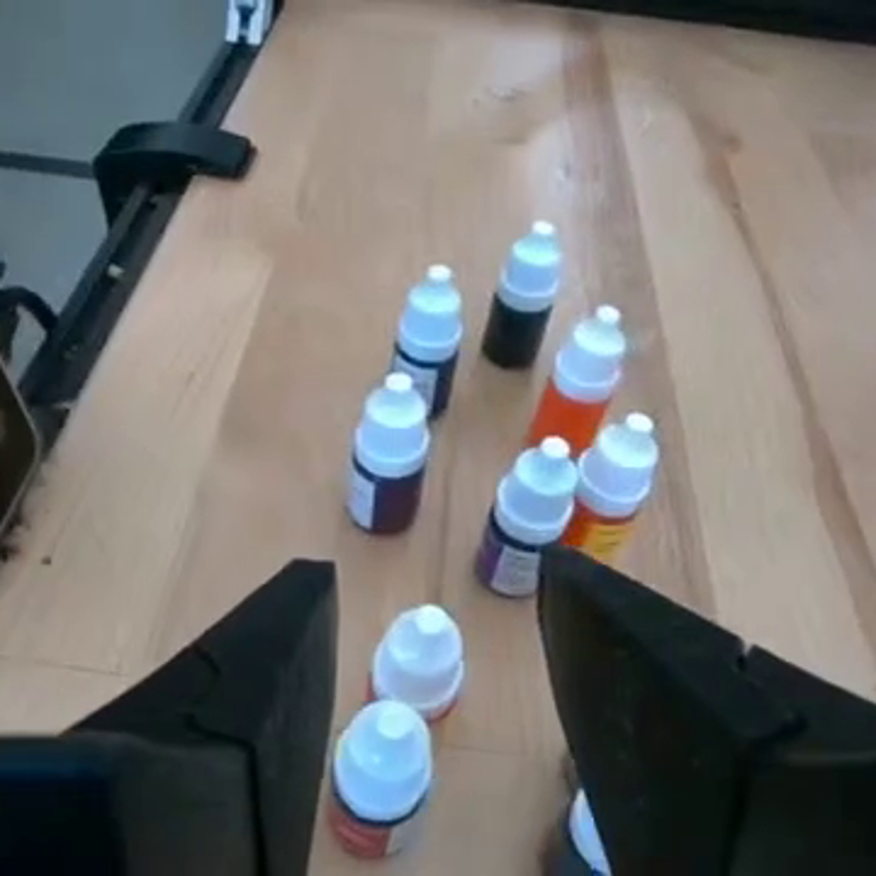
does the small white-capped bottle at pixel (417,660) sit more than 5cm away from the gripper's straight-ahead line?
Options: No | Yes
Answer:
No
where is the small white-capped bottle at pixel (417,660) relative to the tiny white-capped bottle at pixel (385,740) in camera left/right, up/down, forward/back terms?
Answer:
right 0.6cm, up 1.0cm and forward 1.2cm
